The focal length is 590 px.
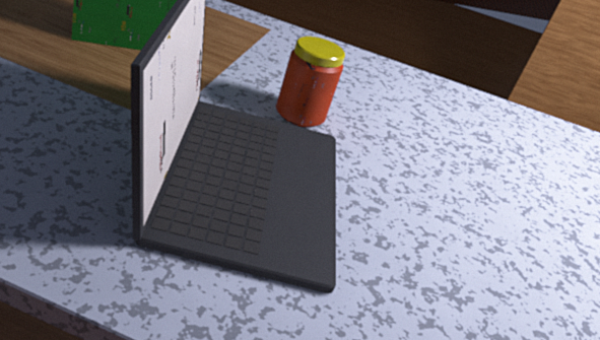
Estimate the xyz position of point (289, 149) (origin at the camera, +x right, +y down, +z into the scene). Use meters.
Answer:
(-0.014, -0.027, 0.773)

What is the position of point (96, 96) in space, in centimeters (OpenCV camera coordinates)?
(-27.2, -9.8, 77.3)

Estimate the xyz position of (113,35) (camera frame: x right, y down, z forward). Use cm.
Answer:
(-28.8, -20.9, 89.2)

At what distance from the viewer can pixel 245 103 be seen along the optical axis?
86.9cm

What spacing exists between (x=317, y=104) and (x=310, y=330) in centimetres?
37.3

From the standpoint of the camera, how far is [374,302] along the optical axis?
1.971ft

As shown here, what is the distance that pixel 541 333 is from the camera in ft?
2.082

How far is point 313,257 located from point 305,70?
0.296 metres

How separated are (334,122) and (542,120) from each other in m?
0.449

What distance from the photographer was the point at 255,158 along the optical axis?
73.3cm

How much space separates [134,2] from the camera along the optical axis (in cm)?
87.0

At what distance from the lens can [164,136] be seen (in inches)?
23.85

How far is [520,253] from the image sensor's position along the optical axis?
0.745 m

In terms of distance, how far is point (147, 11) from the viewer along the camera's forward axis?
0.882 metres

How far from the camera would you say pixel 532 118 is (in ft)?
3.647
